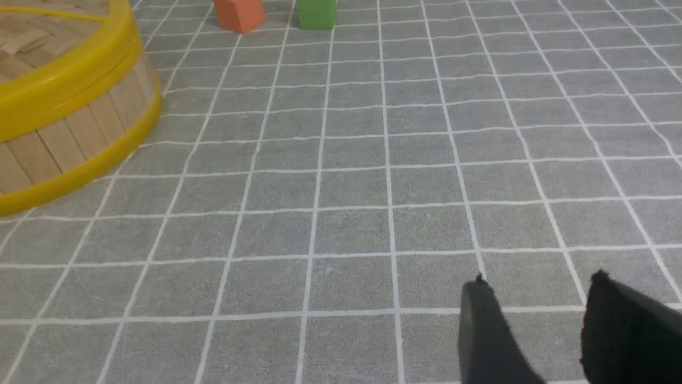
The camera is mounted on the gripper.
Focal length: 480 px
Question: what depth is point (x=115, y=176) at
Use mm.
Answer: I'd say 351 millimeters.

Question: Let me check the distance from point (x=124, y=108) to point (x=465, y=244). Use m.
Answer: Best guess: 0.263 meters.

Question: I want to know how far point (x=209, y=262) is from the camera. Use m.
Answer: About 0.285 meters from the camera.

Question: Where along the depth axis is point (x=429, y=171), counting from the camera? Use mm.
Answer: About 329 millimeters from the camera.

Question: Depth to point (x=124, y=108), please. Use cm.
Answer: The depth is 36.0 centimeters.

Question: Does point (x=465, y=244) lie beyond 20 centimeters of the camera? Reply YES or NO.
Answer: YES

